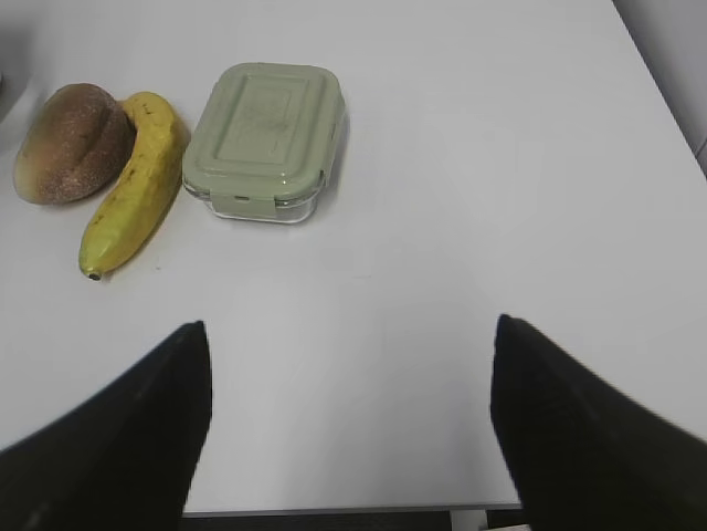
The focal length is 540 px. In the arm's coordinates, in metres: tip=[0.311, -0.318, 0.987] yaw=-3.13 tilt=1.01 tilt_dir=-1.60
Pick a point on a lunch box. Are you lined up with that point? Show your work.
Lunch box: pixel (266, 137)
Where the gripper would land if it went straight down: (322, 509)
Offset right in the picture ≈ -0.045 m
Offset up in the picture ≈ 0.243 m
Picture right, in the arm's axes = (cos(yaw), sin(yaw)) = (cos(-3.13), sin(-3.13)) = (-1.000, -0.012)
Picture up, in the arm's axes = (-sin(yaw), cos(yaw)) = (0.012, -1.000)
Move = offset right · picture right + offset up · picture up = -0.045 · (-1.000, -0.012) + 0.243 · (0.012, -1.000) = (0.048, -0.242) m
Target = tip + move = (0.311, -0.318) + (0.048, -0.242) = (0.359, -0.560) m
Distance to move = √(0.048² + (-0.242)²) = 0.247 m
Lined up (within 0.02 m)? 0.247 ≥ 0.02, so no
